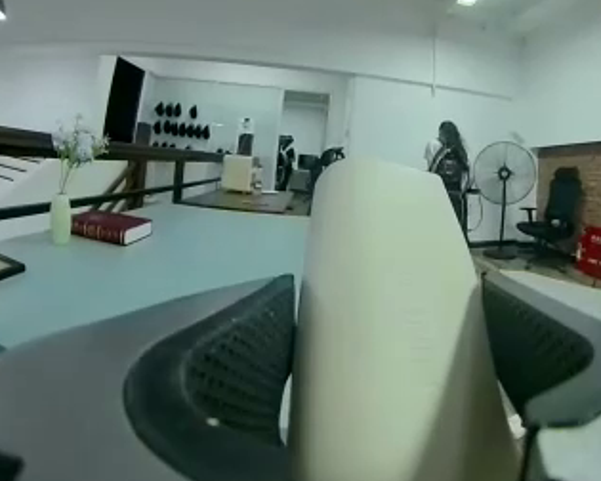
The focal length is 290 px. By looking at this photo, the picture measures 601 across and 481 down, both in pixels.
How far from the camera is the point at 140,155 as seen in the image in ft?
4.197

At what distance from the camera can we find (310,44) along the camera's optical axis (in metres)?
2.730

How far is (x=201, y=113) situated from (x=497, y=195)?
460.4cm

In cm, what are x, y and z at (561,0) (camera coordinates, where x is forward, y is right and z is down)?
(148.3, 273.0, -239.9)

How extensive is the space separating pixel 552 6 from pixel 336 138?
3730mm

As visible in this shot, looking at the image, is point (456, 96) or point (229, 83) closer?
point (456, 96)

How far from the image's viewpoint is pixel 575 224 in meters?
2.245

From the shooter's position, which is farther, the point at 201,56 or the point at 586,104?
the point at 201,56

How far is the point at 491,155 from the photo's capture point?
105.73 inches

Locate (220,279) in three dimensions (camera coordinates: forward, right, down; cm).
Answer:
(65.7, -17.0, 8.6)

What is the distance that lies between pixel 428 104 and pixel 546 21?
1.974 m

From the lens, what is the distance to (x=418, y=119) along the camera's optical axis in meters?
2.936

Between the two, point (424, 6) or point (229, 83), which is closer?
point (424, 6)

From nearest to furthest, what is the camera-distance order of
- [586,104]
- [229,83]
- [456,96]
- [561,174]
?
[586,104] → [561,174] → [456,96] → [229,83]

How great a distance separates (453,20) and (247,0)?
2.625 m

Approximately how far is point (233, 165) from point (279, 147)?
3022 mm

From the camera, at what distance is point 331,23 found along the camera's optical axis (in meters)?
2.642

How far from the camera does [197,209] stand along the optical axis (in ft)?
4.514

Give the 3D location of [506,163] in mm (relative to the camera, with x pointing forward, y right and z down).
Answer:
(2653, 2323, -755)

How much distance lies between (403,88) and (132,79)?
404.6 centimetres

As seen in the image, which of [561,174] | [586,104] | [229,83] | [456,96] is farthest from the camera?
[229,83]

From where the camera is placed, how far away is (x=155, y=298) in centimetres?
53.8

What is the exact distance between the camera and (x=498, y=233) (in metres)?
3.221
